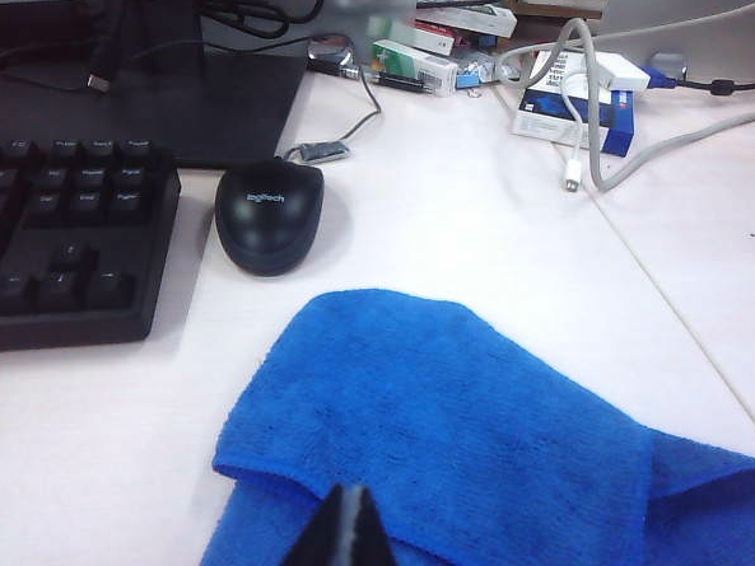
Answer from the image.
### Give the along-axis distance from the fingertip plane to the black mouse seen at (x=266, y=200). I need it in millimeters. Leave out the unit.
235

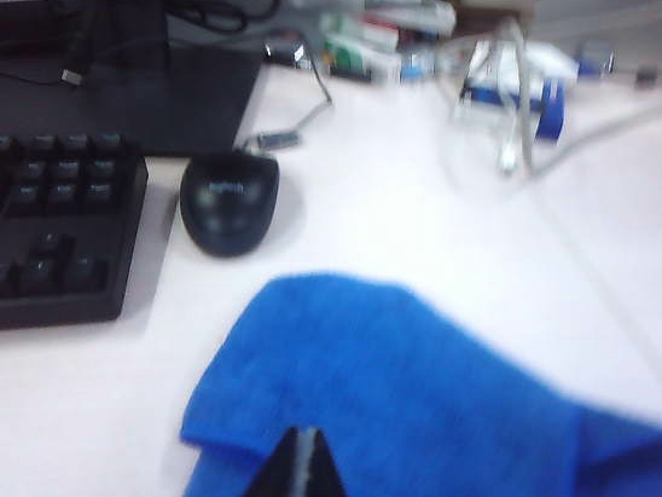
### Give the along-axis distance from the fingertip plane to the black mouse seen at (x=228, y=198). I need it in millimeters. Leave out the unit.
232

